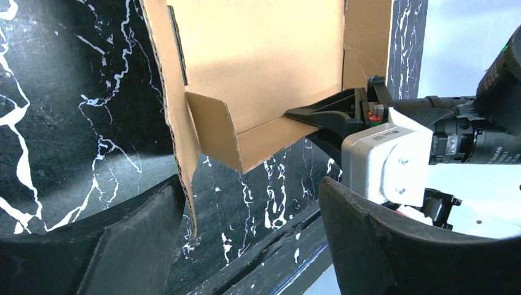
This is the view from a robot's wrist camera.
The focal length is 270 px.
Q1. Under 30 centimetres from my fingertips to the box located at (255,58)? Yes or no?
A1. yes

